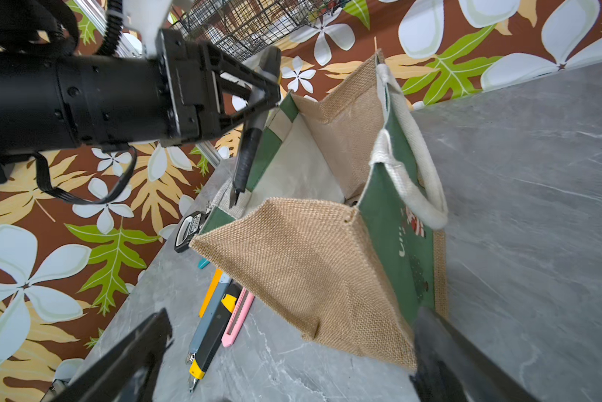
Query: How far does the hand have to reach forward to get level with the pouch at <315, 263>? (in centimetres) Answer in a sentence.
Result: In the pointing direction, the distance still to close between the jaws and the pouch at <315, 263> is 11.7 cm.
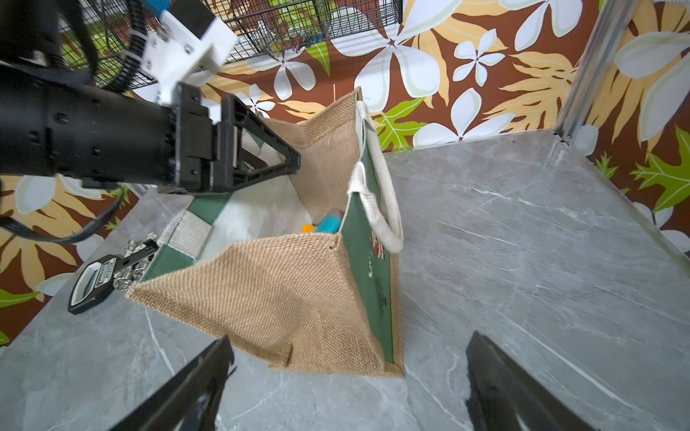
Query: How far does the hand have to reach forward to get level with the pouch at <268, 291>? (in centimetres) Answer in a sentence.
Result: In the pointing direction, the distance still to close between the jaws and the pouch at <268, 291> is 10.8 cm.
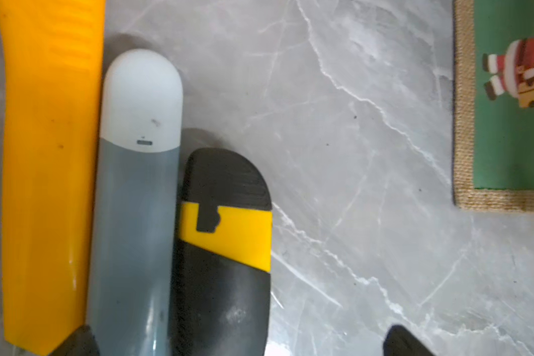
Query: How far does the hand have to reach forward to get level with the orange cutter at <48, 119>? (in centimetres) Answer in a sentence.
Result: In the pointing direction, the distance still to close between the jaws and the orange cutter at <48, 119> is 3.8 cm.
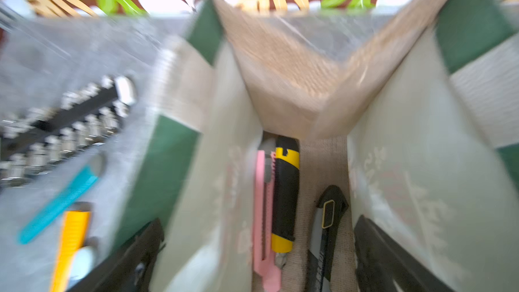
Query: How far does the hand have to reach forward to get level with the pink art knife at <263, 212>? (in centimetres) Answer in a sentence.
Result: In the pointing direction, the distance still to close between the jaws and the pink art knife at <263, 212> is 11.8 cm.
